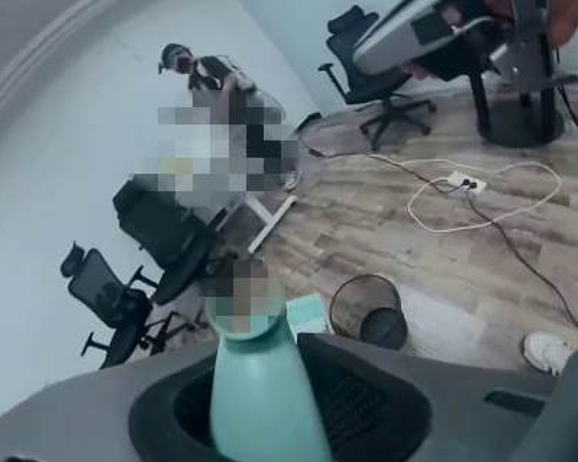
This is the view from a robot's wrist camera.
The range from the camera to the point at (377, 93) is 1.33 metres.
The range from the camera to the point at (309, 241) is 1.42 metres.
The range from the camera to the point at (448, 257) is 0.82 metres.
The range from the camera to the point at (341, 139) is 2.12 metres.
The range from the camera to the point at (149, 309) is 1.44 metres.
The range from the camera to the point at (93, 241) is 1.89 metres.
